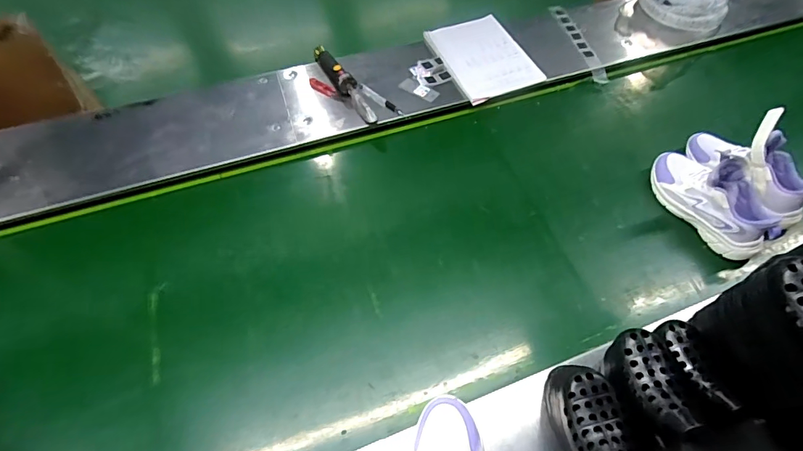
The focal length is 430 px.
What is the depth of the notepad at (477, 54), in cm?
99.0
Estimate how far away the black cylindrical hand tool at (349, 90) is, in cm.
91.5
